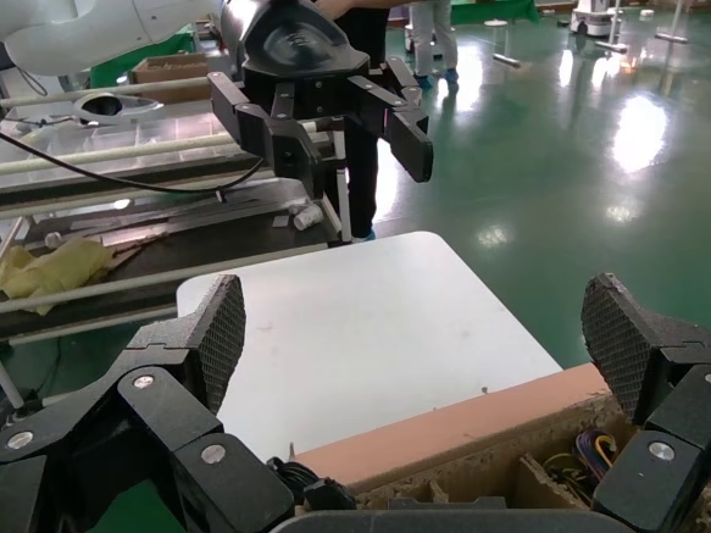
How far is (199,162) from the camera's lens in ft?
4.234

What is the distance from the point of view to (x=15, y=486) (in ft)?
0.256

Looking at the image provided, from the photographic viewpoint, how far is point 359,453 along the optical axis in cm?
41.5

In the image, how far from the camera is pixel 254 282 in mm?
1012

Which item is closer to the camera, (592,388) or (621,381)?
(621,381)

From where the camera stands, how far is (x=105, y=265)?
1526 mm

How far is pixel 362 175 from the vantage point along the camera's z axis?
4.798ft

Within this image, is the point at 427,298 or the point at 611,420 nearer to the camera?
the point at 611,420

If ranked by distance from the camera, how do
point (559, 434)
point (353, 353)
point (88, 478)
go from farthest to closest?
1. point (353, 353)
2. point (559, 434)
3. point (88, 478)

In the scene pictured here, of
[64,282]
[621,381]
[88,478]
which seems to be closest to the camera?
[88,478]

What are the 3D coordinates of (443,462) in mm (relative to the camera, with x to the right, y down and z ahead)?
(67, 150, 405)

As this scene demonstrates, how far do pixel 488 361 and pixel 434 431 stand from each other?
395 millimetres

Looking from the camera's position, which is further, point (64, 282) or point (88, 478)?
point (64, 282)

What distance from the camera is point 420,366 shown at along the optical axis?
0.802 m

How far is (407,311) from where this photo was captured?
91.1cm

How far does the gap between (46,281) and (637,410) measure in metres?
1.598

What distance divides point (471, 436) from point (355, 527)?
0.380m

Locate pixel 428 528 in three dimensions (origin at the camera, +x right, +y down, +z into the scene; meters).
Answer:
(0.009, 0.031, 0.064)

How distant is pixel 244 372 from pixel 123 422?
0.741 m

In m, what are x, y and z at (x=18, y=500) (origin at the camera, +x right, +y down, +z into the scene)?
(-0.047, 0.033, 0.076)

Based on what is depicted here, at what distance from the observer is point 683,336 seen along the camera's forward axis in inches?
4.34

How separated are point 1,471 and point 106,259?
1.585 m

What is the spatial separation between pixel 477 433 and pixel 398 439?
6.3 centimetres
